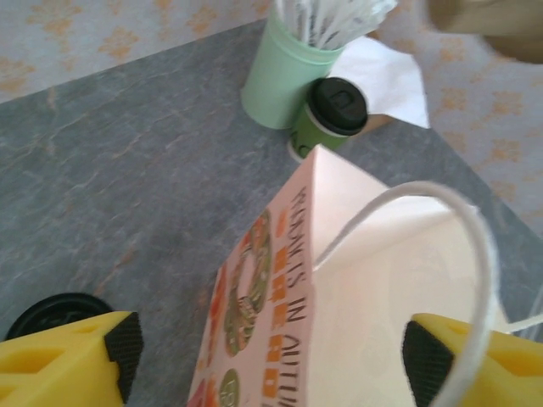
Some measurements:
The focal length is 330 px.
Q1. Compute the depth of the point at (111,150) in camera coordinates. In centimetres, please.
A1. About 42.9 centimetres.

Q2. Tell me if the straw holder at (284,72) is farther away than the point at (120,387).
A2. yes

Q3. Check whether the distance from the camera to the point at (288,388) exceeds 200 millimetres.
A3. no

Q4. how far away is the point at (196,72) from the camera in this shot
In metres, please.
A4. Approximately 0.530 metres.

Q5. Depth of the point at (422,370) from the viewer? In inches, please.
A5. Looks like 3.3 inches.

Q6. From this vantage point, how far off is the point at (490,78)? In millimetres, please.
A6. Its depth is about 608 millimetres.

